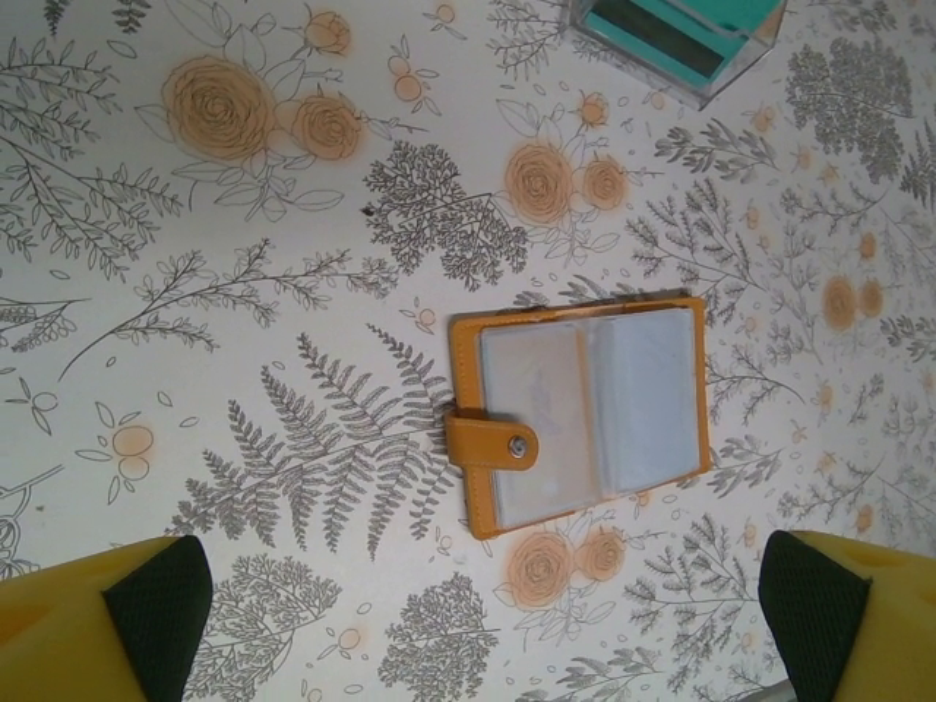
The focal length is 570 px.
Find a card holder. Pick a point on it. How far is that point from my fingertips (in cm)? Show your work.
Where the fingertips would meet: at (483, 560), depth ≈ 9.4 cm
Card holder: at (579, 401), depth ≈ 28.6 cm
Ahead = object depth - fingertip depth = 28.6 - 9.4 = 19.2 cm
Right of the fingertips ≈ 5.2 cm
Down from the fingertips ≈ -1.0 cm
Distance = √(ahead² + right² + down²) = √(19.2² + 5.2² + (-1.0)²) = 19.9 cm
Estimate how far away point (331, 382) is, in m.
0.240
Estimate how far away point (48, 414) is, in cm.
19.5
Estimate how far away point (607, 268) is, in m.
0.306
